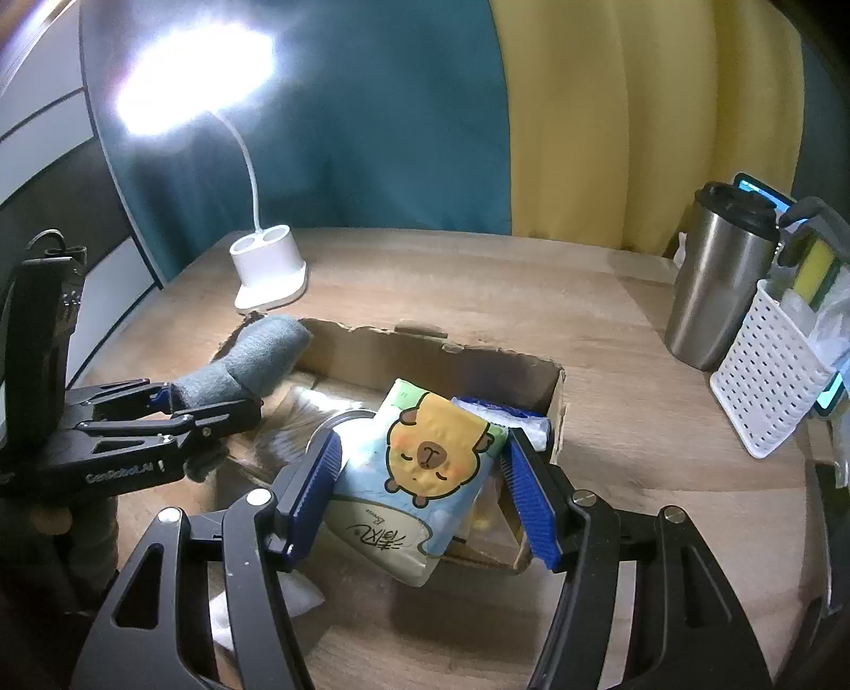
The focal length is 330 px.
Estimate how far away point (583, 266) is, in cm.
37.5
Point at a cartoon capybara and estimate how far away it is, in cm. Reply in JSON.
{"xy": [435, 441], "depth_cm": 10.7}
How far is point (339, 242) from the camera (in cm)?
49.7
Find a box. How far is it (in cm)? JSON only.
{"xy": [364, 358], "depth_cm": 24.2}
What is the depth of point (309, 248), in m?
0.499
